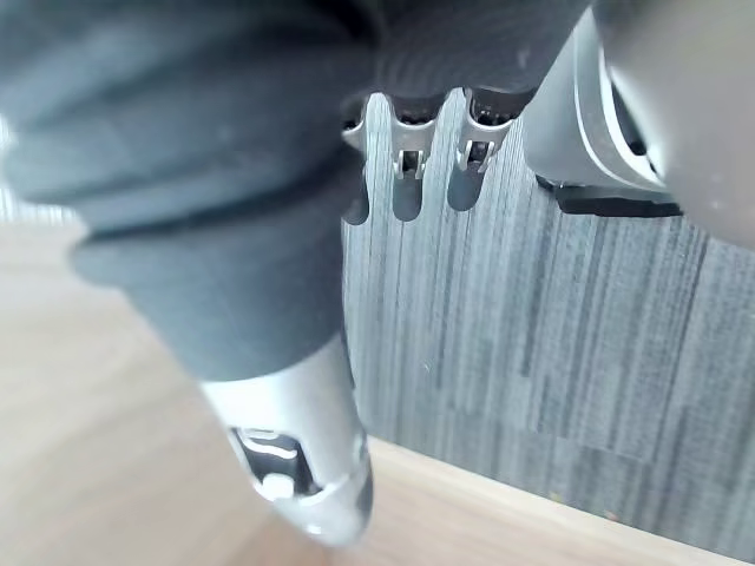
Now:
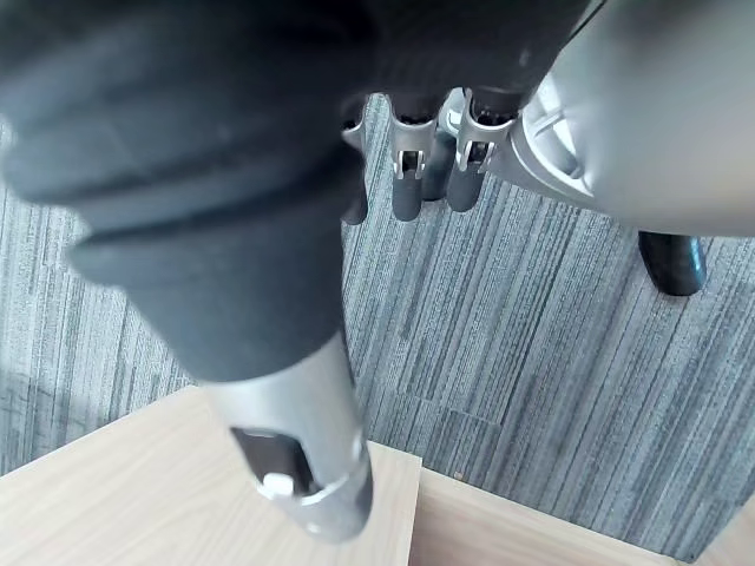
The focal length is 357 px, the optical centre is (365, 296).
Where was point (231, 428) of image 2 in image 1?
on the gripper
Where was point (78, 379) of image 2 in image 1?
hidden
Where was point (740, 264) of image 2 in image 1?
out of view
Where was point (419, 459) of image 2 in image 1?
[562, 499]
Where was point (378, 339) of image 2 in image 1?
[496, 378]
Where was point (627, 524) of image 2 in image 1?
out of view
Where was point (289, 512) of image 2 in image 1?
on the gripper
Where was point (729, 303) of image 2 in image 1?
out of view
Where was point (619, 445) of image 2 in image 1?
out of view
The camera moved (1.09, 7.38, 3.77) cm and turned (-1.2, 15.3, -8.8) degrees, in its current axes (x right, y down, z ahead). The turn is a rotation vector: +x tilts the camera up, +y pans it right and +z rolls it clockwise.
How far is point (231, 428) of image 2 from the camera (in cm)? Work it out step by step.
Match in image 1: it moves with the camera, so can't triangulate
Estimated depth ≈ 6.0 cm
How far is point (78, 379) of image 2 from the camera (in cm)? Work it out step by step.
Match in image 1: hidden, so can't triangulate
Estimated depth ≈ 74.0 cm
